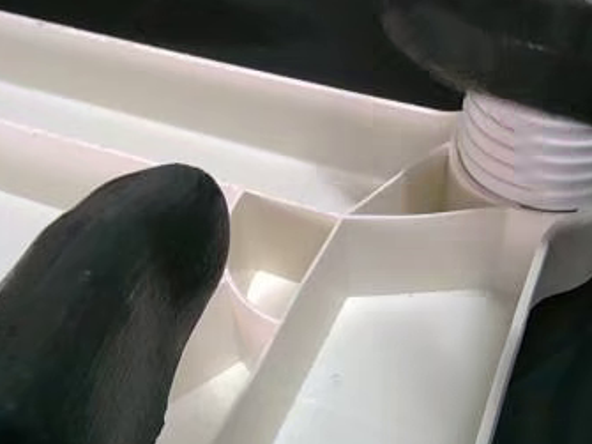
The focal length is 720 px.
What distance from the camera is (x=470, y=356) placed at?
0.182 metres

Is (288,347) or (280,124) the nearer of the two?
(288,347)

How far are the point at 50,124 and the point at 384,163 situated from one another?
0.125 metres

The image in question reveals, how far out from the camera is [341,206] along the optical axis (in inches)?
9.11

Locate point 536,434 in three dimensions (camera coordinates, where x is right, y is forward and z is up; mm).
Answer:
(63, 187, -55)

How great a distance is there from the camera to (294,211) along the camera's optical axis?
203mm

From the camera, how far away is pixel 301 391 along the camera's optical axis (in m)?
0.183

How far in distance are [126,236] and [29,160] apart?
0.181 meters

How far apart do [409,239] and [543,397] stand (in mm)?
57

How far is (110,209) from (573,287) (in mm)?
165

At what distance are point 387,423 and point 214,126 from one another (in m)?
0.128

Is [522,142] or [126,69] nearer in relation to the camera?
[522,142]

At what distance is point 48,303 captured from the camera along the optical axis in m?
0.067

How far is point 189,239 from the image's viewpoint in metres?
0.090

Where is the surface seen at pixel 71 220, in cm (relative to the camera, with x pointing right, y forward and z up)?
(-2.4, 8.1, 0.0)

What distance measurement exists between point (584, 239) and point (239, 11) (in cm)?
21.9

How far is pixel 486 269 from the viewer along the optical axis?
195mm

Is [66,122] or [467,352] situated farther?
[66,122]

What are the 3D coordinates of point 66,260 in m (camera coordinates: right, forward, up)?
(-0.022, 0.072, -0.004)

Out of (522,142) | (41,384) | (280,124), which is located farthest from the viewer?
(280,124)

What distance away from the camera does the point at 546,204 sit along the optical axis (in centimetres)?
18.2

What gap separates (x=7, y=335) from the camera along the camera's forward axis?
0.212 ft

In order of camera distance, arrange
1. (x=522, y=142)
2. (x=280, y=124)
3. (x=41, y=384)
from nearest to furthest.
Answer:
1. (x=41, y=384)
2. (x=522, y=142)
3. (x=280, y=124)
